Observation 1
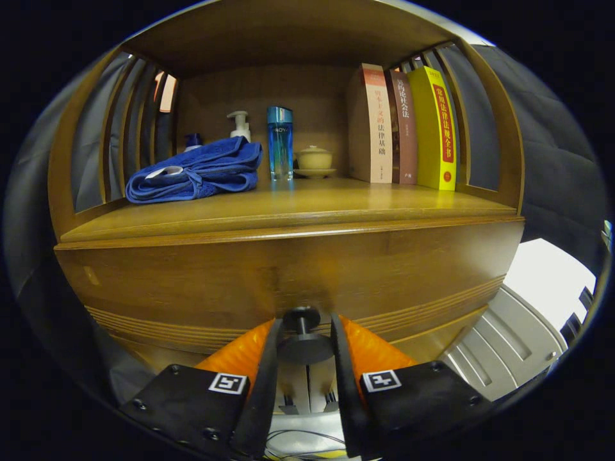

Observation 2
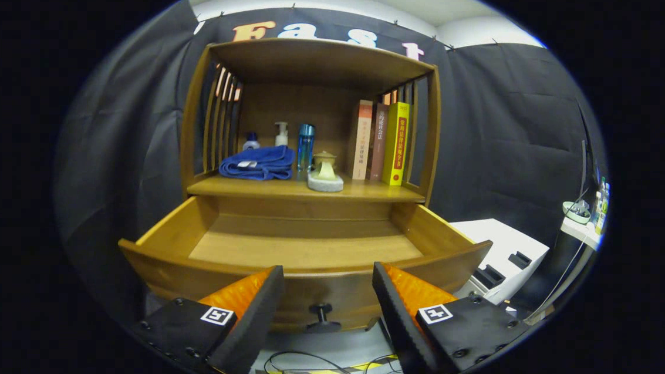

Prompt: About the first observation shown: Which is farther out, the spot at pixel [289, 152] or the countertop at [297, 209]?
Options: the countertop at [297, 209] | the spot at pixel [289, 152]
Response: the spot at pixel [289, 152]

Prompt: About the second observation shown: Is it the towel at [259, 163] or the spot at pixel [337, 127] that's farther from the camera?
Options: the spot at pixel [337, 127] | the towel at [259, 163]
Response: the spot at pixel [337, 127]

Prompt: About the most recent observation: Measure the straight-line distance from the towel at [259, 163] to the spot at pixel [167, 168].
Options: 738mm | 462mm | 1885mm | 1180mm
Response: 738mm

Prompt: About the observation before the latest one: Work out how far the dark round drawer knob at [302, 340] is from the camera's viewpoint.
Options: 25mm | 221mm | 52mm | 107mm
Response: 107mm

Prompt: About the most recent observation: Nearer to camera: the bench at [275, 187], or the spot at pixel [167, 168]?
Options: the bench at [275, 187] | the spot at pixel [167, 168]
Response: the bench at [275, 187]

